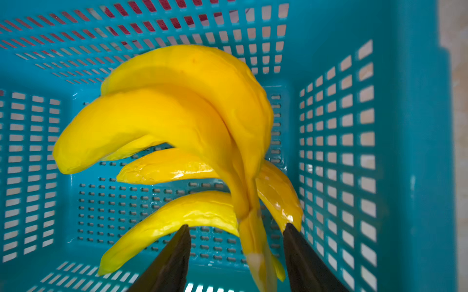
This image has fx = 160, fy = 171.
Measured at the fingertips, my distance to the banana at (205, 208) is 0.07 metres.
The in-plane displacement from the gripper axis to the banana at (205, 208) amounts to 0.03 metres to the left and 0.04 metres down.
